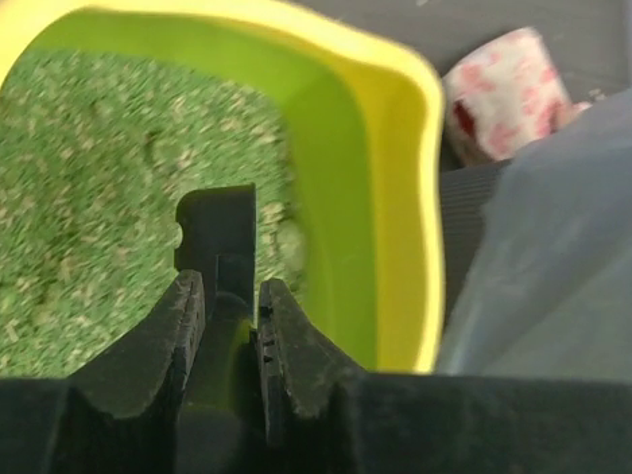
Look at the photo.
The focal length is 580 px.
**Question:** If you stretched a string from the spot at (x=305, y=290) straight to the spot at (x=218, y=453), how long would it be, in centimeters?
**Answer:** Roughly 34 centimeters.

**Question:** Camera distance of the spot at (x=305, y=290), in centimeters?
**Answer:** Roughly 41 centimeters.

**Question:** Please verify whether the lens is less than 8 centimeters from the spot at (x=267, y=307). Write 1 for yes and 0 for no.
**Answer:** 0

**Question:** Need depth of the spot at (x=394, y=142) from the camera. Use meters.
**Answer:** Roughly 0.34 meters.

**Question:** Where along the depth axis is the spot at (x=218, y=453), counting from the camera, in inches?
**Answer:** Roughly 3 inches.

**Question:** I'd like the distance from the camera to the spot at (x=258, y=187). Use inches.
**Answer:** Roughly 15 inches.

